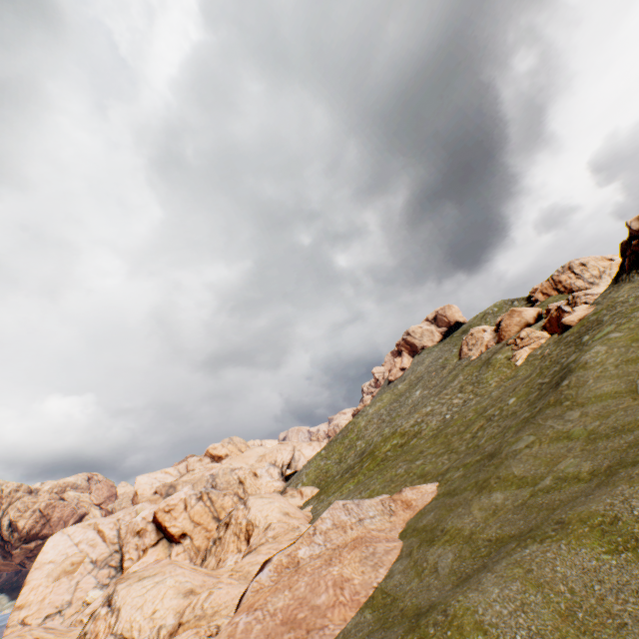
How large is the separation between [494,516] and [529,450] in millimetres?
4359

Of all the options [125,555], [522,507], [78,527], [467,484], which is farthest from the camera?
[78,527]

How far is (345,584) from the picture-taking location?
36.2ft

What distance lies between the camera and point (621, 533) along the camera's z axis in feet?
17.7

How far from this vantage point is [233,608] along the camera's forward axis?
50.8 feet

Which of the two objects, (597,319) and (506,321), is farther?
(506,321)

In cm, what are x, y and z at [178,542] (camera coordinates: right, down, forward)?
(-2858, 4514, 6462)

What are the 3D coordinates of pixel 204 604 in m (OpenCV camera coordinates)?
(-5.60, 13.84, 15.51)

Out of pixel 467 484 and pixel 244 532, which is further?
pixel 244 532

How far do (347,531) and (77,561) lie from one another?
275 feet

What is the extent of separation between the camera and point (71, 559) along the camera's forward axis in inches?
2616

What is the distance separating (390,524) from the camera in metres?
16.7

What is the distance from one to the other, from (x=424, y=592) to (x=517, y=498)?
4643mm

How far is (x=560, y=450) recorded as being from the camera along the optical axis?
39.1ft

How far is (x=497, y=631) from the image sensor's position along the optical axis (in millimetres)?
4867

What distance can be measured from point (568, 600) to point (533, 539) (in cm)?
177

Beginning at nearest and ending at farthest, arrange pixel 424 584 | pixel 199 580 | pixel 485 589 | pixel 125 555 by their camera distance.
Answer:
pixel 485 589 → pixel 424 584 → pixel 199 580 → pixel 125 555

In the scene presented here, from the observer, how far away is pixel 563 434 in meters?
12.9

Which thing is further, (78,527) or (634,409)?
(78,527)

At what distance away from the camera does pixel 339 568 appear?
12047mm

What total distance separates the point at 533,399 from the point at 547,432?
9571mm

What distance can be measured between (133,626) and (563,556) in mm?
24277

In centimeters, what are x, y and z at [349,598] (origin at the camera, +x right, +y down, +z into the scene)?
(100, 913, 1045)
